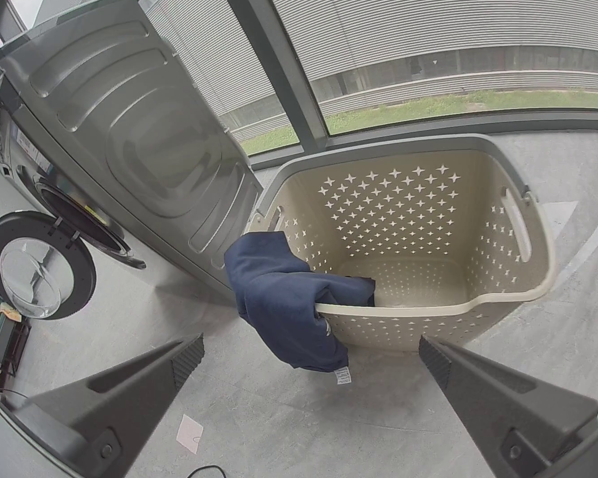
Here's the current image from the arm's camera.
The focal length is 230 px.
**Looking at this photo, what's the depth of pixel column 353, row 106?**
Its depth is about 83.6 centimetres.

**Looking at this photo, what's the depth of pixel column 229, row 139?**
Its depth is about 60.8 centimetres.

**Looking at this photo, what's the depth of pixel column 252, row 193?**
Its depth is about 71.1 centimetres.

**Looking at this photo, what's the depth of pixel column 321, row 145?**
Its depth is about 90.2 centimetres.

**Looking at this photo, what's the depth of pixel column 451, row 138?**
Its depth is about 28.2 centimetres.

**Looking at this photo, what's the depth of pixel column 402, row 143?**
Its depth is about 31.9 centimetres.

